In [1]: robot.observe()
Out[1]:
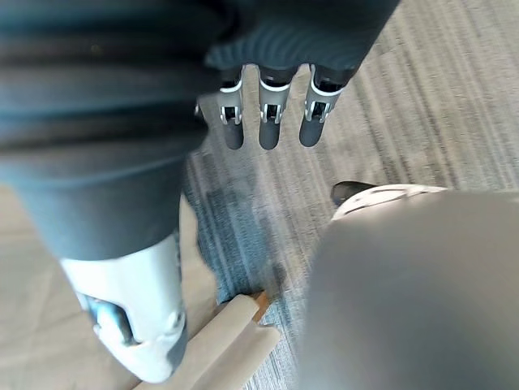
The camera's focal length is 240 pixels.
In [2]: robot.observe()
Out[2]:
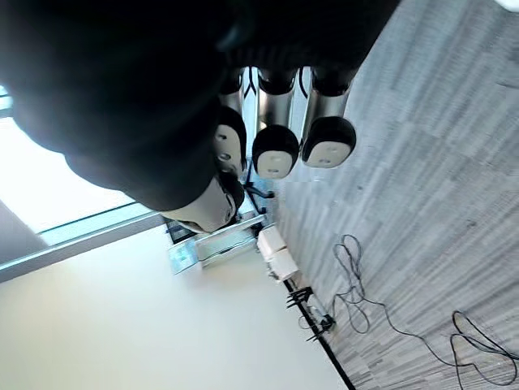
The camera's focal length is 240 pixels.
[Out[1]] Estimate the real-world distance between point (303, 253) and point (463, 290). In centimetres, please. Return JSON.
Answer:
{"answer_cm": 48.8}
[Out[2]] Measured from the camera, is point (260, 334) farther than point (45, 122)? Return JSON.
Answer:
{"answer": true}
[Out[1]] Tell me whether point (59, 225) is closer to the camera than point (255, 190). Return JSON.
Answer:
{"answer": true}
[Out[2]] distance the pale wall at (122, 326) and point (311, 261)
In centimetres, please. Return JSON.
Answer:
{"answer_cm": 192.6}
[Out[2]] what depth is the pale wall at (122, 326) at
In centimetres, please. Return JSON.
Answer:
{"answer_cm": 238.6}
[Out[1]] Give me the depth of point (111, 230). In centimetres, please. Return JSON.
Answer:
{"answer_cm": 6.7}
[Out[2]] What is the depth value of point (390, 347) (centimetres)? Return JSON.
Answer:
{"answer_cm": 147.4}
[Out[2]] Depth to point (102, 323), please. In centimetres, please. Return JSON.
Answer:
{"answer_cm": 238.8}
